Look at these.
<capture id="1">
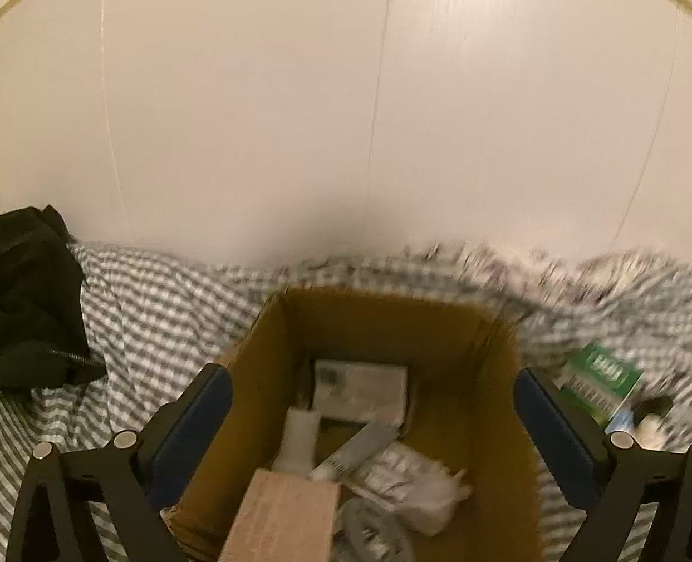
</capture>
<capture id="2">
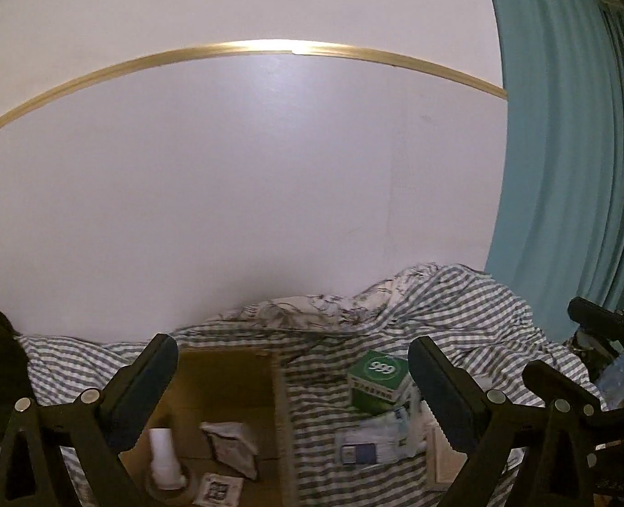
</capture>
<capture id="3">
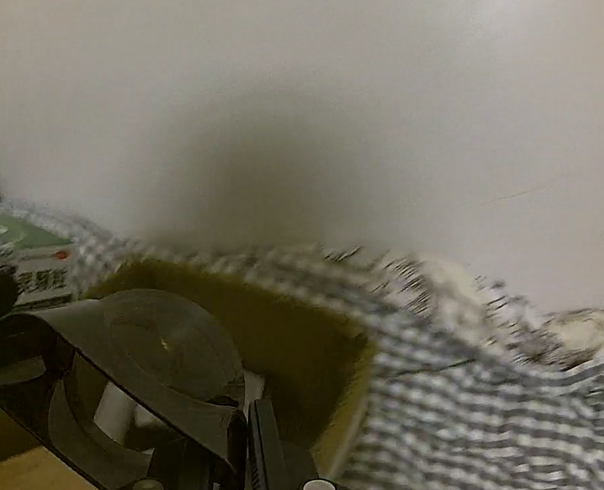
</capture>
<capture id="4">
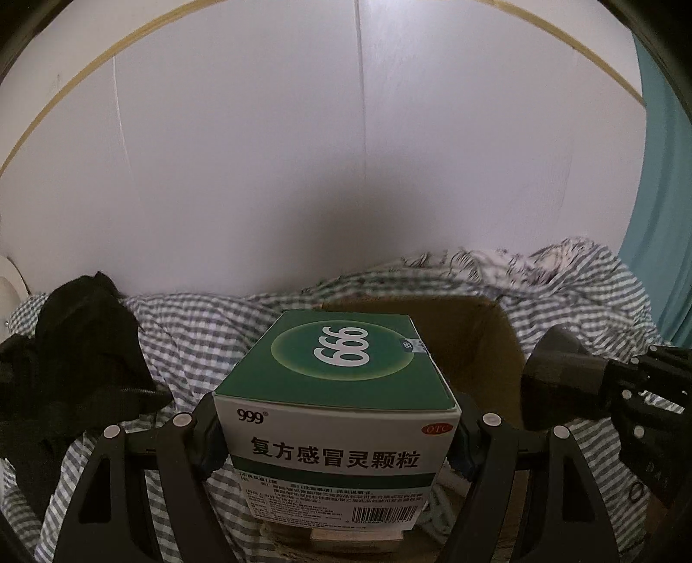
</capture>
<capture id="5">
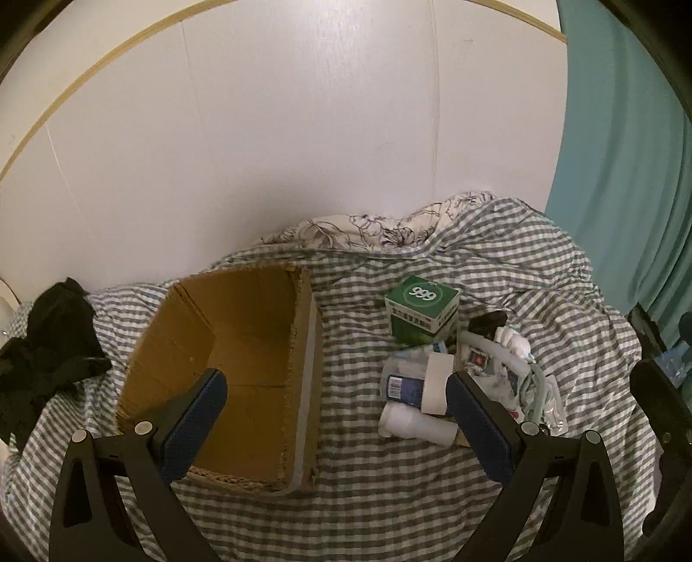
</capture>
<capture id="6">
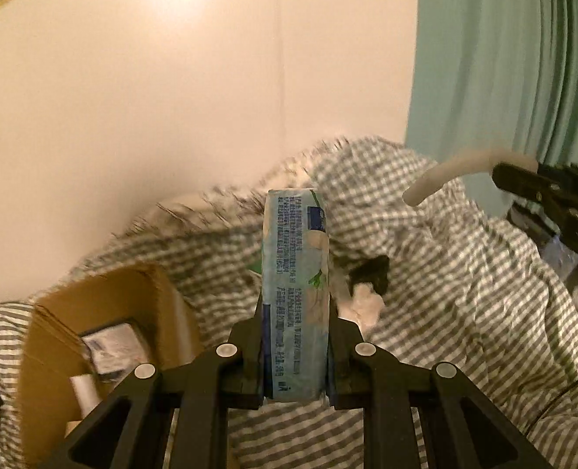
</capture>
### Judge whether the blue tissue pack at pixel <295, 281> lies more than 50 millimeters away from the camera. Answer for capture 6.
yes

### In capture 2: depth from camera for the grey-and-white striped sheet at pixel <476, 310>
Close to 522 millimeters.

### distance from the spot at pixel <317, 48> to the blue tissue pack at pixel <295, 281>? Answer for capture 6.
The distance is about 465 millimeters.

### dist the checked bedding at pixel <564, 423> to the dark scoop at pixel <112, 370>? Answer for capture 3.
Looks like 441 millimeters.

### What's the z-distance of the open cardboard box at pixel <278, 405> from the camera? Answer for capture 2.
The open cardboard box at pixel <278, 405> sits about 308 millimeters away.

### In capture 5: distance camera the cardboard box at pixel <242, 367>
I'd estimate 425 millimeters.

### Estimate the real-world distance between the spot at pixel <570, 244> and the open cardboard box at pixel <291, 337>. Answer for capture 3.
I'd say 316 millimeters.

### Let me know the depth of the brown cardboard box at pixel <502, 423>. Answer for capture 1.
Its depth is about 256 millimeters.

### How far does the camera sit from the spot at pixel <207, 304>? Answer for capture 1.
Roughly 422 millimeters from the viewpoint.

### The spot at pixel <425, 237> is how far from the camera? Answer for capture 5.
490 millimeters.

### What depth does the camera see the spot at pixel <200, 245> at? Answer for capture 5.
Its depth is about 533 millimeters.

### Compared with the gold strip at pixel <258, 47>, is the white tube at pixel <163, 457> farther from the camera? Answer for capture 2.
no

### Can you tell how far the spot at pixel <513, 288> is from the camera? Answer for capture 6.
Close to 329 millimeters.

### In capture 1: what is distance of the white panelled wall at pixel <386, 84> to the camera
Maybe 349 millimeters.

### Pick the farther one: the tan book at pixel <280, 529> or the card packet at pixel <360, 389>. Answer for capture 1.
The farther one is the card packet.

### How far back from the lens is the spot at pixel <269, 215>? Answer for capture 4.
Maybe 414 millimeters.

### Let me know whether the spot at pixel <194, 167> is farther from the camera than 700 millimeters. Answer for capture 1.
no

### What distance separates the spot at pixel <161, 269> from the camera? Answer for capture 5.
Maybe 565 millimeters.

